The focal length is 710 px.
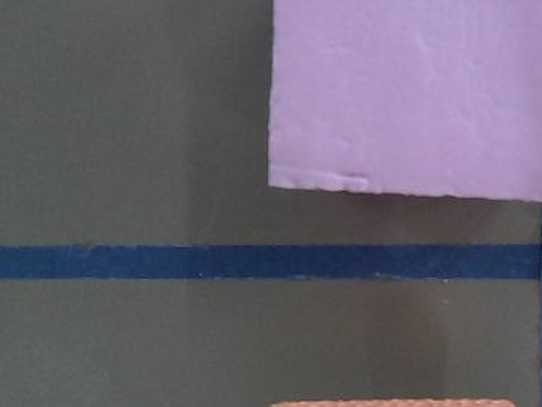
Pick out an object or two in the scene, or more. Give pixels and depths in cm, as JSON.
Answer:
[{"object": "pink block", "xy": [434, 28], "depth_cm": 12.9}]

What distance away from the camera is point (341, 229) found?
0.194 meters

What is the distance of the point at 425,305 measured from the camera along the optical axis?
0.631ft

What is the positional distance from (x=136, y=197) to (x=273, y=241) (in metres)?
0.040

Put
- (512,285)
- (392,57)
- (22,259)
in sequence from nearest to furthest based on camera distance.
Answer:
(392,57)
(512,285)
(22,259)

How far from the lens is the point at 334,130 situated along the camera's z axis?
5.32 inches

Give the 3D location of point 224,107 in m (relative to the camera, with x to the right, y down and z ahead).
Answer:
(-0.013, -0.026, 0.197)

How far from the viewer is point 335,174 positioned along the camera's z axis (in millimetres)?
136

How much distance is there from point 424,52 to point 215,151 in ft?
0.270

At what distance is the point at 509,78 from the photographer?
0.420 feet

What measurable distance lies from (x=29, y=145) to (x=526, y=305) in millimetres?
145

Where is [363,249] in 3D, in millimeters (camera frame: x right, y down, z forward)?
(25, 13, 194)

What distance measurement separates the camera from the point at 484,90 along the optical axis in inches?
5.08

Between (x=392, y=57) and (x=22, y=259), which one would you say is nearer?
(x=392, y=57)

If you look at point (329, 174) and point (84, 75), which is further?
point (84, 75)

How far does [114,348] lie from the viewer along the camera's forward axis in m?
0.209

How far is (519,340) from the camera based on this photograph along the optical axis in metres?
0.188

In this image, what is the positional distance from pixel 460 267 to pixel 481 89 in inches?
2.88
